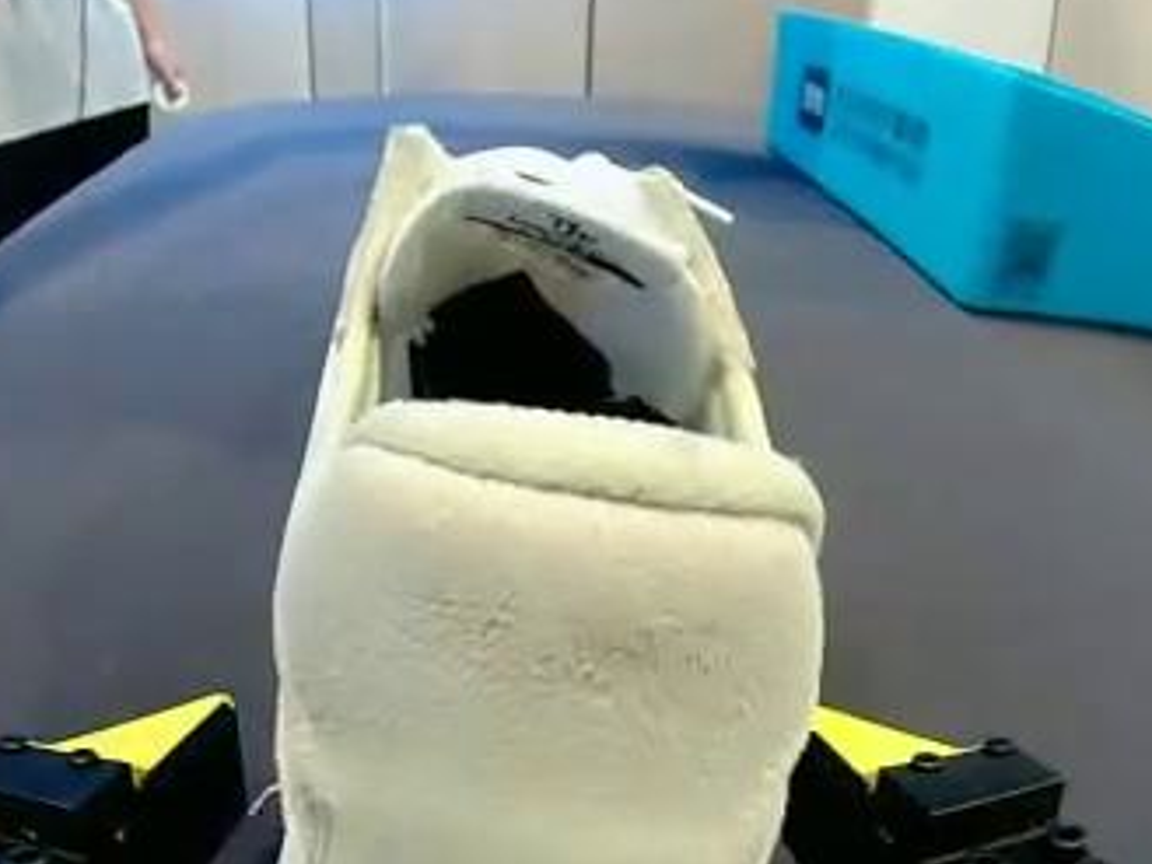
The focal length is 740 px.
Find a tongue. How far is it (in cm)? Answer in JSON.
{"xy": [509, 211], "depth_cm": 11.3}
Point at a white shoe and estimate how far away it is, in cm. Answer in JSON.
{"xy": [642, 596], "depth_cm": 6.1}
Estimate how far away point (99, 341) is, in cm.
31.7
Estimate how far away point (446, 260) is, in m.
0.119
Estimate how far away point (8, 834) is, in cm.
6.2
